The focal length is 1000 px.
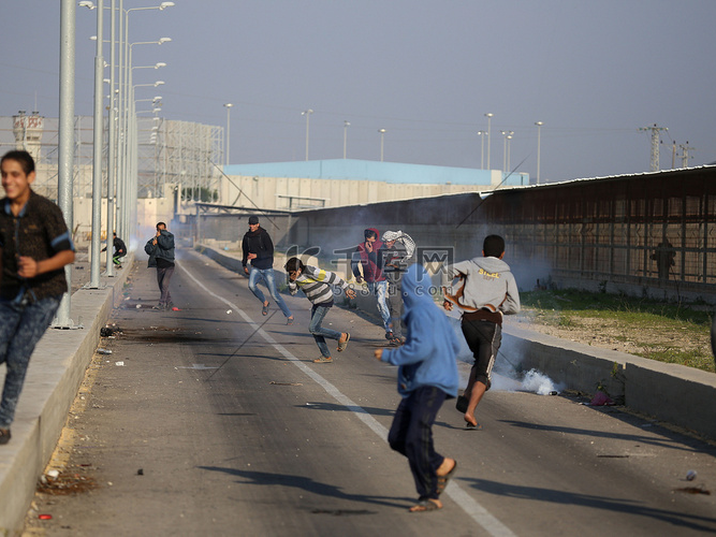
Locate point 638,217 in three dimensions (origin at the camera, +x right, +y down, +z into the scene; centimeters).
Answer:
(707, -129, 2512)

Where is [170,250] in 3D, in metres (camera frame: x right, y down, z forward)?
(-4.43, -0.42, 23.56)

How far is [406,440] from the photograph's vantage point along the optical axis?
642 centimetres

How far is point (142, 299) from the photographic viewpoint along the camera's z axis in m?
28.0

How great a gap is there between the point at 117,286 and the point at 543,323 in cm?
1479

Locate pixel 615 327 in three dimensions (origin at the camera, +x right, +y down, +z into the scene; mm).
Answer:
(4615, 1048, 17834)

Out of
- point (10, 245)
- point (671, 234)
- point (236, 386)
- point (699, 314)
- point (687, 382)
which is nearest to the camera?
point (10, 245)

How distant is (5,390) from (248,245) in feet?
46.0

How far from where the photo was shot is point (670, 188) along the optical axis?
23652mm

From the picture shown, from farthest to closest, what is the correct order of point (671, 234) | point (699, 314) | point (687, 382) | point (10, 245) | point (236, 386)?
point (671, 234), point (699, 314), point (236, 386), point (687, 382), point (10, 245)

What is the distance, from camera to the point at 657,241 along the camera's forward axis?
24.1m

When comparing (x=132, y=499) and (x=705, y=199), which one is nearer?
(x=132, y=499)

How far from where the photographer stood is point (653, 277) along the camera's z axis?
78.5 feet

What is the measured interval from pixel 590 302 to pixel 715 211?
3.82 metres

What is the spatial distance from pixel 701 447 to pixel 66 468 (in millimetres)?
5383

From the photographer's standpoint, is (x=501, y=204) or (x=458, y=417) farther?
(x=501, y=204)

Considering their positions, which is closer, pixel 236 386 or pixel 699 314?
pixel 236 386

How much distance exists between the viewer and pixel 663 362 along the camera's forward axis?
1164 cm

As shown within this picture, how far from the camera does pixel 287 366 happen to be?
14.0m

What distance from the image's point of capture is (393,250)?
1632 cm

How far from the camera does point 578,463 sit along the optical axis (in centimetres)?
809

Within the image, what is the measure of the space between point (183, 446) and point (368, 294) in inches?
545

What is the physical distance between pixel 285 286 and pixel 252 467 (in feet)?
82.7
